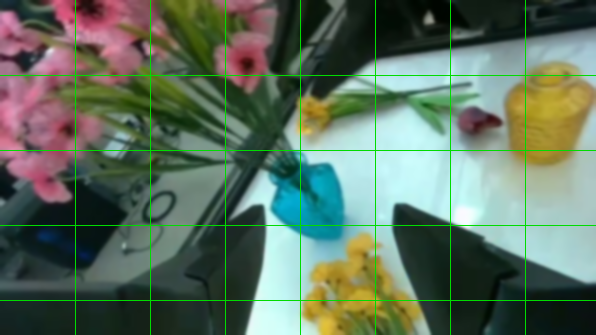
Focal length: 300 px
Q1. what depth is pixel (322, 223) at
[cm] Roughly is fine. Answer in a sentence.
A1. As far as I can tell, pixel (322, 223) is 35 cm from the camera.

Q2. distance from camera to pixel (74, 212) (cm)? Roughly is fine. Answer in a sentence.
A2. From the viewpoint of this photo, pixel (74, 212) is 222 cm away.

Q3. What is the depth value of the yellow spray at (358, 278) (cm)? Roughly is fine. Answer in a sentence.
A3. The distance from the camera to the yellow spray at (358, 278) is 30 cm.

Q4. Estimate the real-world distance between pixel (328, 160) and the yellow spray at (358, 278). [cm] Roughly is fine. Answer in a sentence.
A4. The vector from pixel (328, 160) to the yellow spray at (358, 278) has a length of 24 cm.

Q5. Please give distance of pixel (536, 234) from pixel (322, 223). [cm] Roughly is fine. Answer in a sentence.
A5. The direct distance between pixel (536, 234) and pixel (322, 223) works out to 22 cm.

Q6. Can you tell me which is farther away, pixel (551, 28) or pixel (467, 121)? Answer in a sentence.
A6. As for pixel (551, 28) and pixel (467, 121), the farther away is pixel (551, 28).

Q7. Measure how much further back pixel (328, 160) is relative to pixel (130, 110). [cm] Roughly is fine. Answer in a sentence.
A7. The difference in camera distance, pixel (328, 160) minus pixel (130, 110), is 29 cm.

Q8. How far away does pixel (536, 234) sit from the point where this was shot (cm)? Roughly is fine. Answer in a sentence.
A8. Along the camera's viewing axis, pixel (536, 234) is 30 cm out.

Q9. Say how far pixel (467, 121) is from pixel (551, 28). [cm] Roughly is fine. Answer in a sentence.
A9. Measured in 3D, the distance from pixel (467, 121) to pixel (551, 28) is 24 cm.

